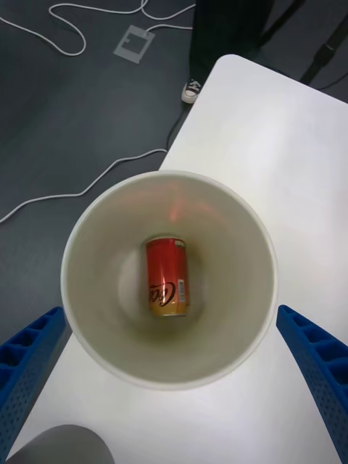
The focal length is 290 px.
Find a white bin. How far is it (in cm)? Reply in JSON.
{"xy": [79, 304], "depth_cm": 27.5}
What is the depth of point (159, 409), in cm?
45.3
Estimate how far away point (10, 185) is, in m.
1.32
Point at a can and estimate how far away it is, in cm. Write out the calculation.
Position in the image: (167, 276)
Edges: (165, 237), (170, 316)
Apparent size = √((170 - 165)² + (316 - 237)²) = 79 px
Actual size ≈ 11.8 cm
Distance from the camera = focal length × actual size / apparent size = 290 × 11.8 / 79 = 43.3 cm
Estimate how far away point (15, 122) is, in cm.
141.9
